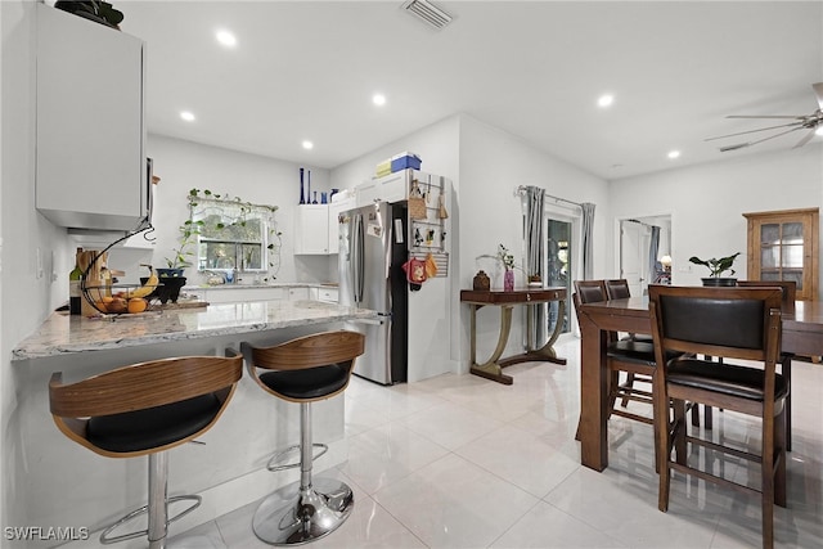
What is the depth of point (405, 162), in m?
3.664
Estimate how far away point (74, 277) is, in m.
1.813
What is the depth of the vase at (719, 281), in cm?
238.9
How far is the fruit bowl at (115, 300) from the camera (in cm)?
184.6
